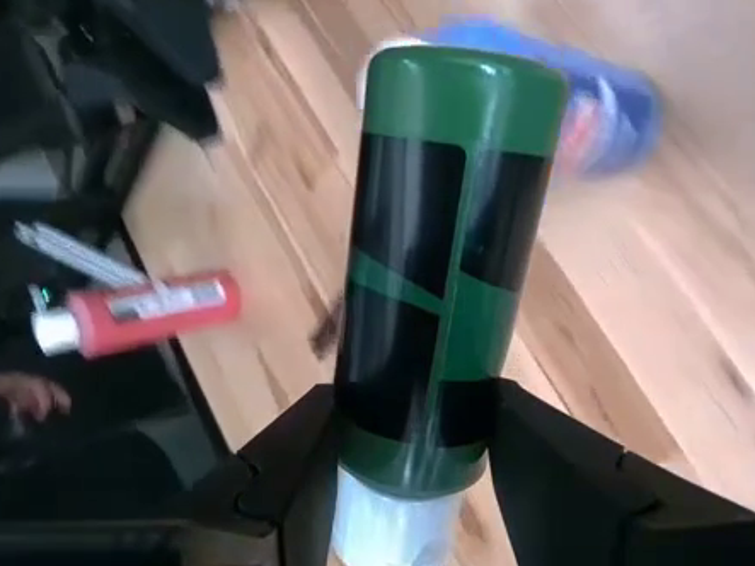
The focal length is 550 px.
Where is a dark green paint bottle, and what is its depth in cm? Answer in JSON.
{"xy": [433, 275], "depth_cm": 9.1}
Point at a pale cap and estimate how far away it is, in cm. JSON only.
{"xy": [391, 529], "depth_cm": 10.9}
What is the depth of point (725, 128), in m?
0.241
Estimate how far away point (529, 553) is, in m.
0.083
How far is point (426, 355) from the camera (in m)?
0.095
